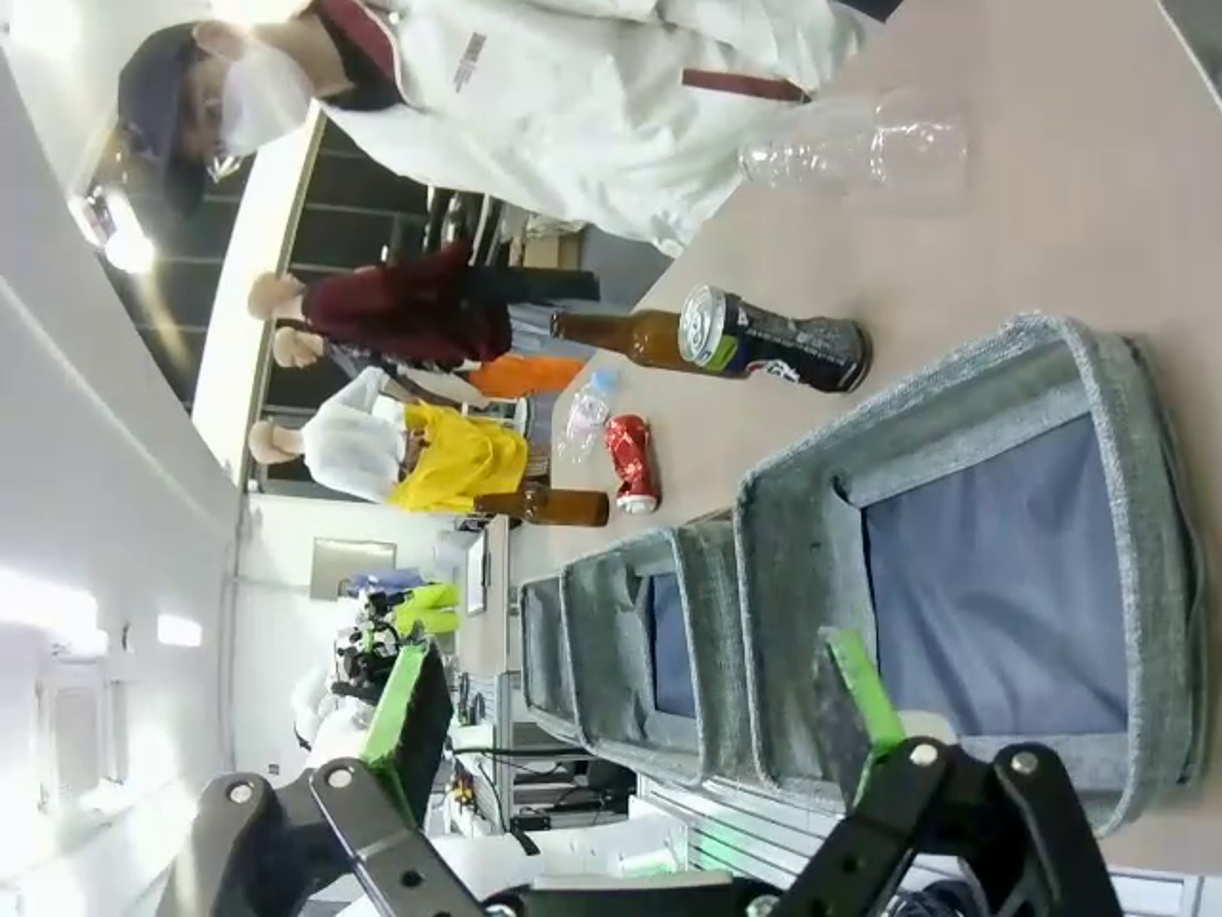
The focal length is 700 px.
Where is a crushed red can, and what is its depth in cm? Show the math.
Location: (631, 449)
Opposite edges: (624, 414), (642, 512)
Size in the image = sqrt((642 - 624)**2 + (512 - 414)**2) = 100 px
Physical size ~ 12.5 cm
Depth = focal length * physical size / size in the image = 700 * 12.5 / 100 = 87.5 cm
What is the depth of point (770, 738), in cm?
43.5
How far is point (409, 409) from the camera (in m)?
2.79
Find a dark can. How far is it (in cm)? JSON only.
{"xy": [736, 339], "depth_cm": 44.8}
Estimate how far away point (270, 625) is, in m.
5.18
